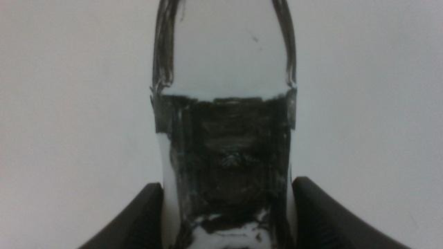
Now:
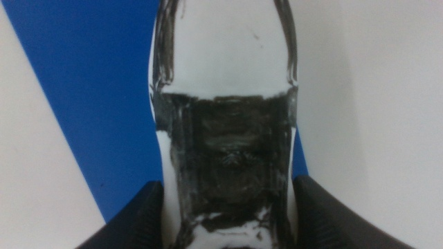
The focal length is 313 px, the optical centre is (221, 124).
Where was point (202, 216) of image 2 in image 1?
moved
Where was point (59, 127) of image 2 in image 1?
out of view
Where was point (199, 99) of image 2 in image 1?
moved
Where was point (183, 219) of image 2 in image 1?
moved
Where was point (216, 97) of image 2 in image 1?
moved
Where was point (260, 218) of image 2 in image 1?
moved
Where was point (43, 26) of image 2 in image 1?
out of view
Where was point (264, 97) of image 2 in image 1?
moved
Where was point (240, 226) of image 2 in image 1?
moved
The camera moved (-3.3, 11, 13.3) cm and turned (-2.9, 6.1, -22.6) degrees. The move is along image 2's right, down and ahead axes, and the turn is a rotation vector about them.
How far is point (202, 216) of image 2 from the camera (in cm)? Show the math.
Same point in image 1: it moved, so can't triangulate
Estimated depth ≈ 9.0 cm
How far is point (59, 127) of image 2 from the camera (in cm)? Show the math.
Same point in image 1: out of view, so can't triangulate
Estimated depth ≈ 13.5 cm
